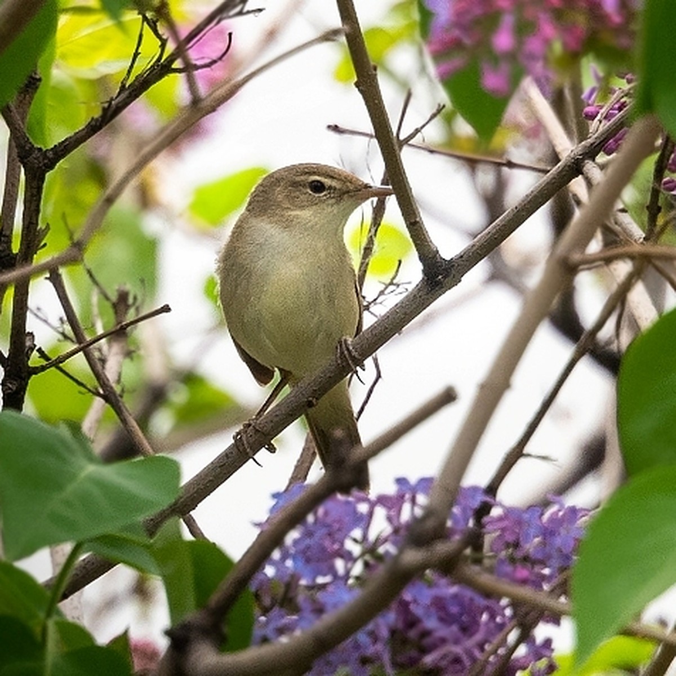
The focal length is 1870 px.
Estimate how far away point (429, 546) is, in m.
0.384
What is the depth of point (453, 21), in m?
0.472
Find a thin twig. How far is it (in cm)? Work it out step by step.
Position in the image: (362, 348)
Endpoints: (66, 592), (622, 121)
Apparent size = √((622 - 66)² + (592 - 121)²) = 729 px
Physical size ≈ 21.2 cm
Depth = focal length × physical size / apparent size = 1870 × 21.2 / 729 = 54.4 cm
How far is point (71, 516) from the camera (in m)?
0.412
